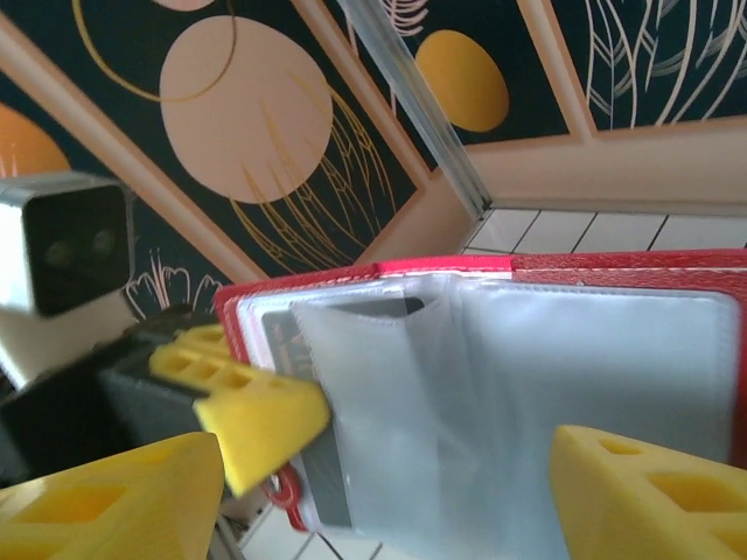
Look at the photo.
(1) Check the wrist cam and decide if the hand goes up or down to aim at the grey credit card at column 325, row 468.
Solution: Down.
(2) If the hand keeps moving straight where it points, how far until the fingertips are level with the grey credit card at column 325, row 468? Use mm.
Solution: Approximately 46 mm.
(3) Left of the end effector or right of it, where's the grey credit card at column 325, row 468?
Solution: Left.
